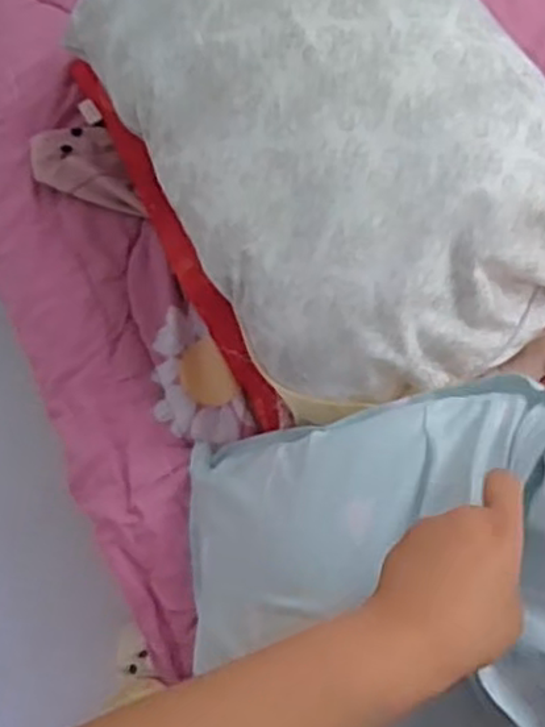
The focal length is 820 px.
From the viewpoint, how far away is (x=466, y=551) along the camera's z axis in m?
0.400

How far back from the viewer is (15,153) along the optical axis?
1024mm

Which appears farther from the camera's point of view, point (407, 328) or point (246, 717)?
point (407, 328)

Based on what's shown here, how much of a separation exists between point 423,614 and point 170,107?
535 mm

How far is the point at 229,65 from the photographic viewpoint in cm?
72.2

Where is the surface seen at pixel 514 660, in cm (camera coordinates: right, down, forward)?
(13.1, 16.2, 44.1)

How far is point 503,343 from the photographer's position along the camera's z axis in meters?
0.708

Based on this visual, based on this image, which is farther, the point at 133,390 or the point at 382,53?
the point at 133,390

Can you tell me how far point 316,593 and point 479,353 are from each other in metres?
0.248

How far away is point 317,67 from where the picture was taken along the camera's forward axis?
0.696 m

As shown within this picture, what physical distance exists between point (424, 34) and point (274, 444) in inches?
14.66

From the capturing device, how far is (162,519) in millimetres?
813

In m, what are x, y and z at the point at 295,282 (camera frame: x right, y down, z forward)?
(0.019, -0.067, 0.688)

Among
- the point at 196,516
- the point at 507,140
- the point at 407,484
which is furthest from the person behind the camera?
the point at 196,516

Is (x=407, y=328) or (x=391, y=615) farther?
(x=407, y=328)

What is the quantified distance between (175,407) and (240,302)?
19.1 cm

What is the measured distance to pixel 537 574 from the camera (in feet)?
1.507

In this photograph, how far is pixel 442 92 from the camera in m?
0.686

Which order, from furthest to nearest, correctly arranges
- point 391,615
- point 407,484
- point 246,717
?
point 407,484
point 391,615
point 246,717

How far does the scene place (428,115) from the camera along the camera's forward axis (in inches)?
26.94

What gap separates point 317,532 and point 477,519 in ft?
0.728

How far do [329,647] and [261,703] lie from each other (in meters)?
0.039

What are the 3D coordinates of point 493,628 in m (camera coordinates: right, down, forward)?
(0.104, 0.126, 0.385)
